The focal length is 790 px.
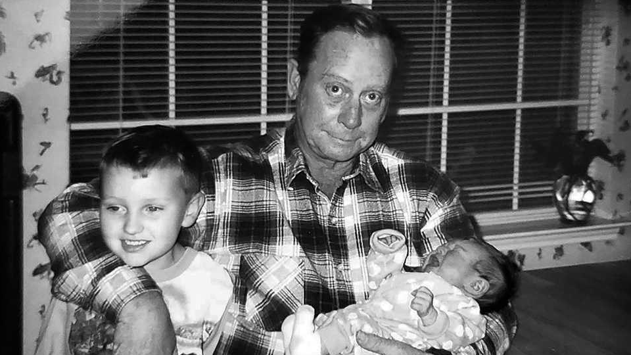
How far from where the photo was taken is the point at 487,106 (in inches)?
86.6

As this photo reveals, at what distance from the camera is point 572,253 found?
6.83 feet

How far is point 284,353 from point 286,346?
0.11 metres

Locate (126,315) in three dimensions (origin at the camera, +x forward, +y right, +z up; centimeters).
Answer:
(89, -21, -16)

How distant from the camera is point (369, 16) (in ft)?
3.64

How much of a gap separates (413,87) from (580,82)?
1.71 feet

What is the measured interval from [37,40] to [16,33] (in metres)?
0.06

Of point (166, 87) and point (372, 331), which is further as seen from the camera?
point (166, 87)

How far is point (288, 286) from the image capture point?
112 cm

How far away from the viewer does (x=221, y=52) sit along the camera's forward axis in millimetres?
1673

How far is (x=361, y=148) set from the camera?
3.69 ft

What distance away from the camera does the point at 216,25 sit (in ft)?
5.47

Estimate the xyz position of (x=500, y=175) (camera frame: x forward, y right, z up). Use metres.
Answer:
(2.18, 0.51, 0.00)

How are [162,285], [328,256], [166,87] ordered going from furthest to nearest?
[166,87]
[328,256]
[162,285]

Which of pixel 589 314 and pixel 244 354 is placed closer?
pixel 244 354

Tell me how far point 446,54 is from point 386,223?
1019mm

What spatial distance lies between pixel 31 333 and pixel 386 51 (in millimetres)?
629

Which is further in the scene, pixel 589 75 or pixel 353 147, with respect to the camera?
pixel 589 75

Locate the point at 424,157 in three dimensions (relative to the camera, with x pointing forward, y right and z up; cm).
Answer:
(207, 29, 5)

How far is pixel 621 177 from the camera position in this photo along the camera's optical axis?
217 cm

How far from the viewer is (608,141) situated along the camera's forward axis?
7.07ft

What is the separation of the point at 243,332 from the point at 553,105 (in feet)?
4.79

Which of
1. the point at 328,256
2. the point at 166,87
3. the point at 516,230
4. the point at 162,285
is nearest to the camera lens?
the point at 162,285
